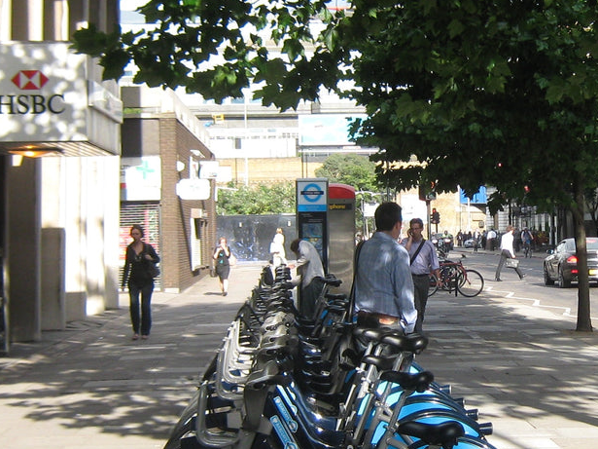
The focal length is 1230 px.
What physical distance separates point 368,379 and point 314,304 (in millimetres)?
9831

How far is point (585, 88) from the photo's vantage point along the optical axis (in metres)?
9.65

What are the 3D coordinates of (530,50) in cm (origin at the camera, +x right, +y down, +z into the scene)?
(319, -241, 1689)

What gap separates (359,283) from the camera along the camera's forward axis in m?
9.61

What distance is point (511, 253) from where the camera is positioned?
45.3m

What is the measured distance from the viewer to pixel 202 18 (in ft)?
27.7

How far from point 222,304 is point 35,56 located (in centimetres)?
1393

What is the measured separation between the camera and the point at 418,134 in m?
18.6

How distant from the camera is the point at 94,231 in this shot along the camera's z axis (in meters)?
24.5

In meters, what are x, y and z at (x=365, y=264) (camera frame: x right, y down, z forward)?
(0.51, 0.31, 9.50)

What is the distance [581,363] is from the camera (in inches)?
583

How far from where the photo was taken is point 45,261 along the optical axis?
2070 centimetres

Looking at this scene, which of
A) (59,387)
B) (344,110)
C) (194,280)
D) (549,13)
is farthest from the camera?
(344,110)

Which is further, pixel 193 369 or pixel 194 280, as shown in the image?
pixel 194 280

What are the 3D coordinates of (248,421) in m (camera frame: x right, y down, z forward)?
(-0.20, 0.79, 4.93)

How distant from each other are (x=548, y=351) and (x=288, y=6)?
28.8 ft

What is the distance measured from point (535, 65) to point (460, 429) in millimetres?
13034

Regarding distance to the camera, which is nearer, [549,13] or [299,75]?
[299,75]

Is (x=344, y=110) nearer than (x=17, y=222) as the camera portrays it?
No

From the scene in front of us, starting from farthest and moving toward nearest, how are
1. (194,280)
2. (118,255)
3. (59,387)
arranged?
(194,280) > (118,255) > (59,387)

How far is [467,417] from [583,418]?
187 inches

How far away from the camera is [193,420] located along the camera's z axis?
240 inches

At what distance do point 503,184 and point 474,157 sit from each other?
0.68 metres
